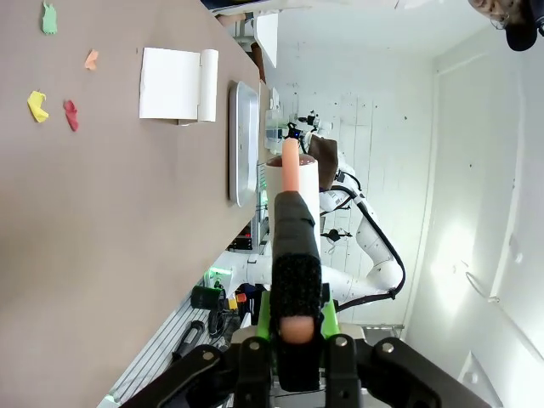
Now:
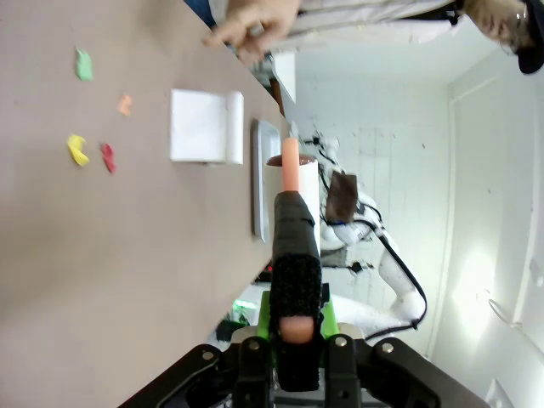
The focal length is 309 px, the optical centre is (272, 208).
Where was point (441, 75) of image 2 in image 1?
[427, 48]
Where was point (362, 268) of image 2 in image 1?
[339, 235]
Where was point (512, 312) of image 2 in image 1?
[490, 287]
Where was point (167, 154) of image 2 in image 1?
[136, 112]
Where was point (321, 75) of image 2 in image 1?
[304, 42]
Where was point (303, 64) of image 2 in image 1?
[286, 30]
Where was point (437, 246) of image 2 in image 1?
[416, 217]
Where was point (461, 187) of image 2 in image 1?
[442, 160]
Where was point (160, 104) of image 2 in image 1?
[130, 61]
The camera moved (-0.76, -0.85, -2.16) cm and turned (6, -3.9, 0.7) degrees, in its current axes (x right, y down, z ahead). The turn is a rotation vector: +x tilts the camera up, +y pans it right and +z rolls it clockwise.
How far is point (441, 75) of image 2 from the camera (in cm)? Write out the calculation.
Match in image 1: (427, 48)
Lens distortion: too large to triangulate
Depth ≈ 311.9 cm
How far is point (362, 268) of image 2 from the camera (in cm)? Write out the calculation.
Match in image 1: (339, 235)
Lens distortion: small
Corrected for the turn = (339, 235) rotated by (-6, 3.9, -0.7) degrees = (363, 268)
Parallax in x = 363 − 362 = 1 px, too small to triangulate
Depth ≈ 267.7 cm
